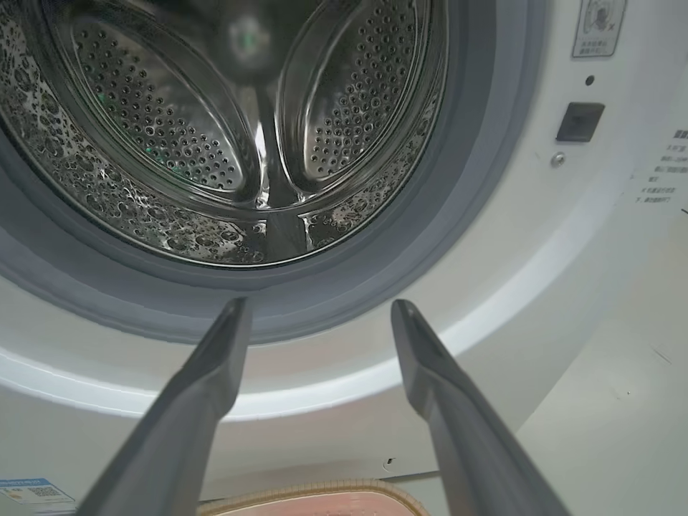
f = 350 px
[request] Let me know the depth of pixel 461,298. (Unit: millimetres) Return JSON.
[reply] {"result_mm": 239}
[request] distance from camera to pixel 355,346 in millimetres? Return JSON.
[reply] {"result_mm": 257}
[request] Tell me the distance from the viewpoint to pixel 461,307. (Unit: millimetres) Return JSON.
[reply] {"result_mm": 244}
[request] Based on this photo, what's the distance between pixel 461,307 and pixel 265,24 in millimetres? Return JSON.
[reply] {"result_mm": 401}
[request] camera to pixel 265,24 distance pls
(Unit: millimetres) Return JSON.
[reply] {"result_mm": 424}
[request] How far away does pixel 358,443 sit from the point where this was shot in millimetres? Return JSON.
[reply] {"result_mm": 335}
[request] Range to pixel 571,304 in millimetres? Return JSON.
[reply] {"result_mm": 235}
